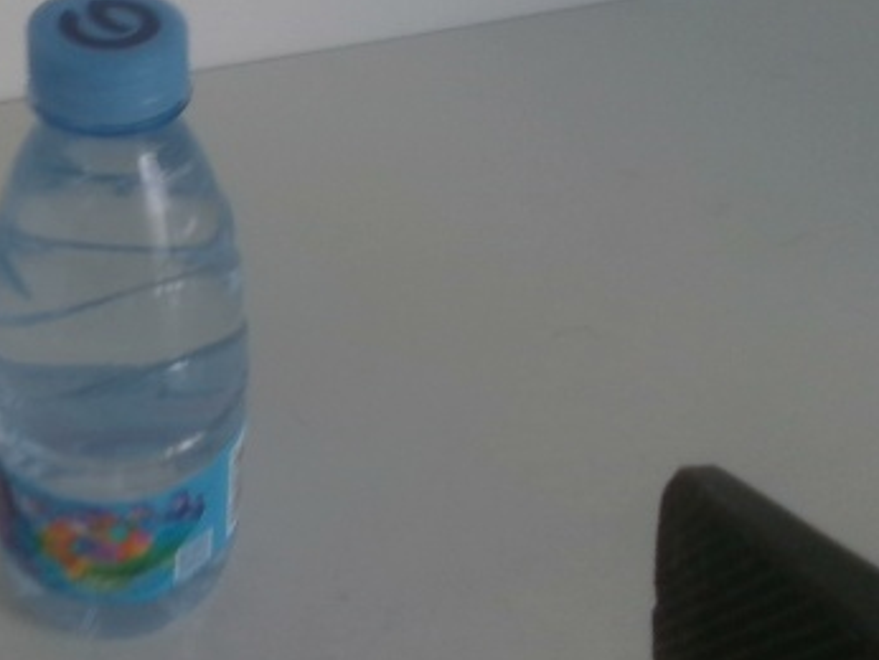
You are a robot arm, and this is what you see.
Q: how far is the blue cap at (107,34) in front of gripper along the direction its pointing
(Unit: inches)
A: 4.8
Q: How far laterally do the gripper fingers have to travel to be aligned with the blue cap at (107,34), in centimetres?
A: left by 3.7
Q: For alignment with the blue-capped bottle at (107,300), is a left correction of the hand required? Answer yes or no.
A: Yes
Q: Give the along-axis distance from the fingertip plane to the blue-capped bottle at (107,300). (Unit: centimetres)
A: 12.3
